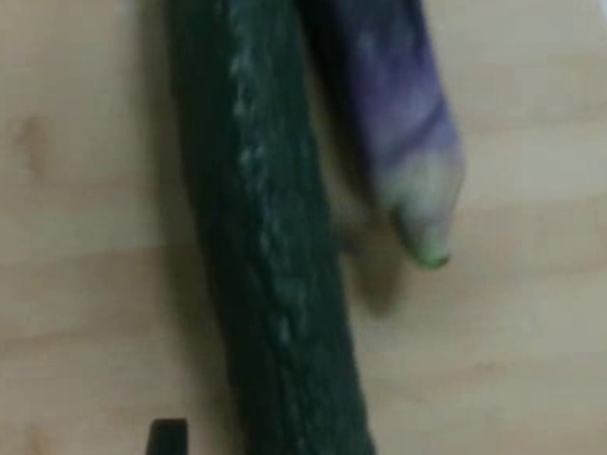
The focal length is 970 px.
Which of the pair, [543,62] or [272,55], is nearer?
[272,55]

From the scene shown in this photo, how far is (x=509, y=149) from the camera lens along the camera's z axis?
0.31 meters

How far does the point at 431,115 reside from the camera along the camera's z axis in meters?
0.28

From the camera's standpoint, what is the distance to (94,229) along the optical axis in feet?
0.96

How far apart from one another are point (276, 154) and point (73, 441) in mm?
100

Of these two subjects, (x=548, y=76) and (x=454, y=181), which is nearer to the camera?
(x=454, y=181)

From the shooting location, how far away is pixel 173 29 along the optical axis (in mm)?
295

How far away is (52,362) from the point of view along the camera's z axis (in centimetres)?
27.9

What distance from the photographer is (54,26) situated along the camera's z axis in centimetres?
31.0

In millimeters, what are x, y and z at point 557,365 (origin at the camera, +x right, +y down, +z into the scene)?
(75, 41, 295)

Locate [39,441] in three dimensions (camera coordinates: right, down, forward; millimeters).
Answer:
(-75, 61, 272)

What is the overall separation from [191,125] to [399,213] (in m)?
0.07

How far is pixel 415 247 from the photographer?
272 mm

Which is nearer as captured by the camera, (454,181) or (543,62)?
(454,181)

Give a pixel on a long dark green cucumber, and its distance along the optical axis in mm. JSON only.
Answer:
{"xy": [270, 241], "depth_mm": 261}

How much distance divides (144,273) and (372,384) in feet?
0.25

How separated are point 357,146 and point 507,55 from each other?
71 millimetres

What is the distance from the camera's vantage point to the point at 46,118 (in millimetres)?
301

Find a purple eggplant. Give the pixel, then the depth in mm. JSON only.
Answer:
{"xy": [367, 66], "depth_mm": 281}
